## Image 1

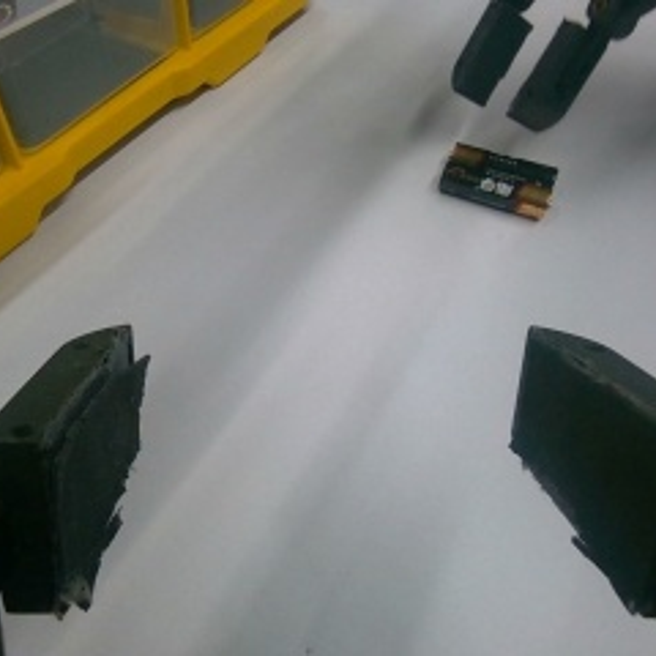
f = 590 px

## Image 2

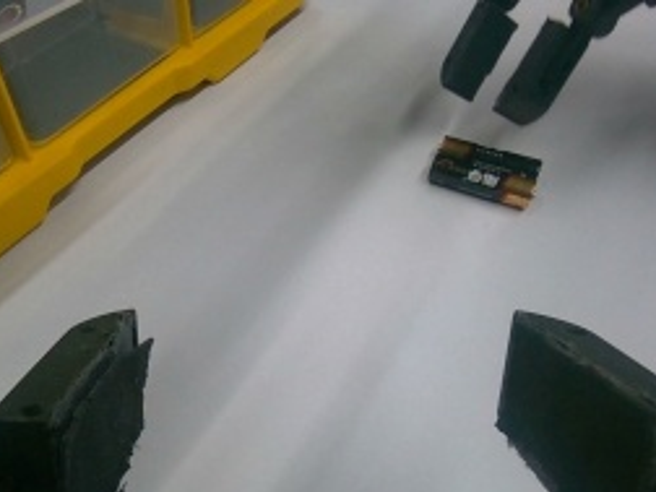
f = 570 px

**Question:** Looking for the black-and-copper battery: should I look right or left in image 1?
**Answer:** right

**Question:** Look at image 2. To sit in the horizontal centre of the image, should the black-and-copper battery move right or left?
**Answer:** left

